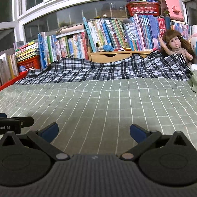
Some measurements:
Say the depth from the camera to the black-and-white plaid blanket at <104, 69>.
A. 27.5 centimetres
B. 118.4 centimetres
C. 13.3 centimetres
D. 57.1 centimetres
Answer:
D
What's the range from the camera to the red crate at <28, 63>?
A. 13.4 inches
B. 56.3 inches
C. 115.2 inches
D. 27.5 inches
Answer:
D
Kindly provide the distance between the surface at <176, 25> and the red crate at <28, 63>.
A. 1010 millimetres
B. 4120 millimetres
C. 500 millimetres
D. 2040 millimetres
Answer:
A
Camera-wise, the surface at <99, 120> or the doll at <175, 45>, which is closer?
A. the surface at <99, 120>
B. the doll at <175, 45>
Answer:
A
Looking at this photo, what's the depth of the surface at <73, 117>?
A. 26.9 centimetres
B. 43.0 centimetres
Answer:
A
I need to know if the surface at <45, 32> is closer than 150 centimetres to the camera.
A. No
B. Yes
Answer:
B
